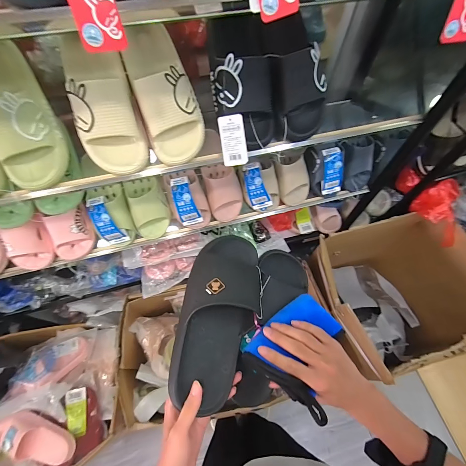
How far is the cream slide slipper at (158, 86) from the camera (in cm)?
47.0
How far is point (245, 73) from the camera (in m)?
0.46
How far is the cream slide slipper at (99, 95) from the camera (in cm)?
45.4
